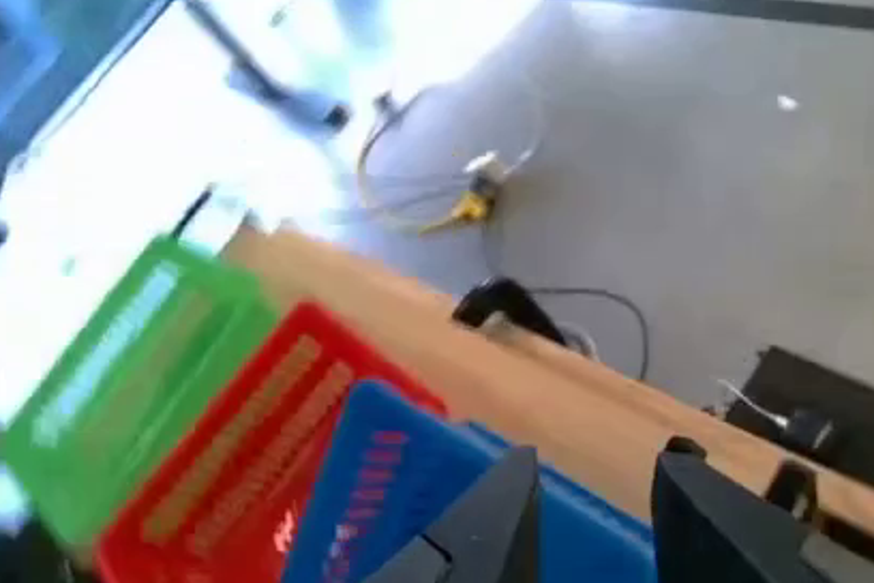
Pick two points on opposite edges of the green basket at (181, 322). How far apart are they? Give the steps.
Real size ≈ 15.9 cm
Opposite edges: (32, 501), (226, 267)
Apparent size = √((226 - 32)² + (501 - 267)²) = 304 px
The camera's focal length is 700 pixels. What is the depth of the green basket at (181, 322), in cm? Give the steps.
Distance = focal length · real size / apparent size = 700 · 15.9 / 304 = 36.6 cm
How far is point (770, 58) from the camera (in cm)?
174.5
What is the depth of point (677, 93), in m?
1.81
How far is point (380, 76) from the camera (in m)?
2.37
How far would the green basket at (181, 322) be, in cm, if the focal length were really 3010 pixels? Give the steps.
Distance = focal length · real size / apparent size = 3010 · 15.9 / 304 = 157.4 cm
